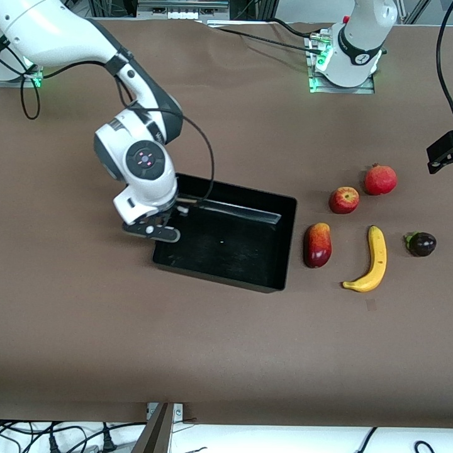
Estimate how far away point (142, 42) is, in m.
1.297
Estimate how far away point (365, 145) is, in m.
1.188
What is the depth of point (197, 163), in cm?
117.3
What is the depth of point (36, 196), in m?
1.141
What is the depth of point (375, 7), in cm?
100.0
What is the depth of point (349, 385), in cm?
98.3
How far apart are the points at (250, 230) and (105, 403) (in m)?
0.565
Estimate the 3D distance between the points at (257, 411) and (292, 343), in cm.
18.2
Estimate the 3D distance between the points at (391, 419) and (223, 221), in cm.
61.5
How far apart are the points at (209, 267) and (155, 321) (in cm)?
19.5
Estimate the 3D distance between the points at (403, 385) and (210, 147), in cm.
78.3
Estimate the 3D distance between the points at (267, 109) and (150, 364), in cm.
80.0
